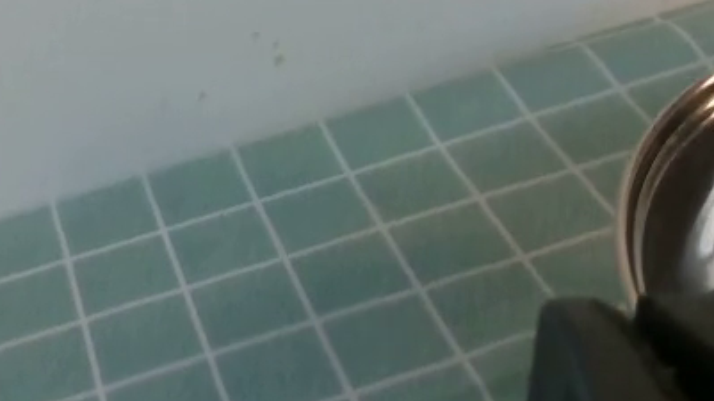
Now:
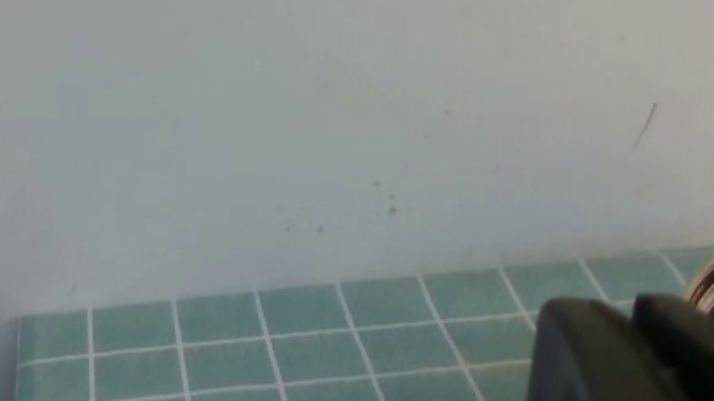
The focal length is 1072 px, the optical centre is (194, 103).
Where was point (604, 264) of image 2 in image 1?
[521, 69]
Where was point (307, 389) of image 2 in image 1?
[214, 288]
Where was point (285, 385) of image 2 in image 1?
[190, 288]
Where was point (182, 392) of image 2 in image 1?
[78, 320]
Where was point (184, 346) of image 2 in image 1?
[72, 260]
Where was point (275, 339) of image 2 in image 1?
[172, 231]
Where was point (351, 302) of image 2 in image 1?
[251, 168]
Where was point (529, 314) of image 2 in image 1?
[446, 146]
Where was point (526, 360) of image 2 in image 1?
[448, 206]
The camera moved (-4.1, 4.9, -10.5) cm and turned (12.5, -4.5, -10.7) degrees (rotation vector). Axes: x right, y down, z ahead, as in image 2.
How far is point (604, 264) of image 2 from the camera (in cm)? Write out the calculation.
In image 1: (521, 69)
Lens distortion: small
With the camera's turn undone = (521, 69) rotated by (-12.5, 4.5, 10.7) degrees = (603, 380)
Disparity in y = 380 - 264 = 116 px
Pixels from centre = 380 - 103 = 277 px
Depth = (focal length · move down - pixels from centre · move ahead) / disparity = (1072 · 4.9 - 277 · (-10.5)) / 116 = (5252.8 - (-2908.5)) / 116 = 8161.3 / 116 = 70.4 cm
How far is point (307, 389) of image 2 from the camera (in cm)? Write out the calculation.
In image 1: (214, 288)
Lens distortion: small
With the camera's turn undone = (214, 288) rotated by (-12.5, 4.5, 10.7) degrees = (242, 551)
Disparity in y = 551 - 389 = 162 px
Pixels from centre = 551 - 103 = 448 px
Depth = (focal length · move down - pixels from centre · move ahead) / disparity = (1072 · 4.9 - 448 · (-10.5)) / 162 = (5252.8 - (-4704)) / 162 = 9956.8 / 162 = 61.5 cm
